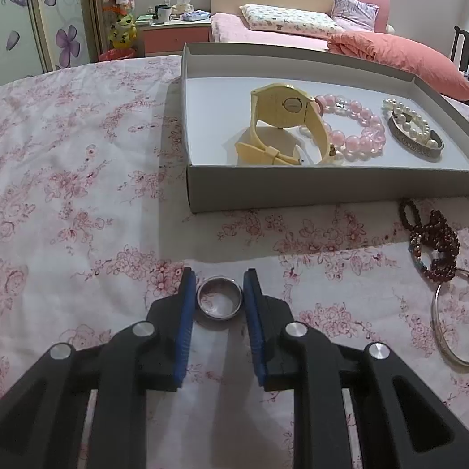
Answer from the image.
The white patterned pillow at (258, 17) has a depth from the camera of 137.7 cm.
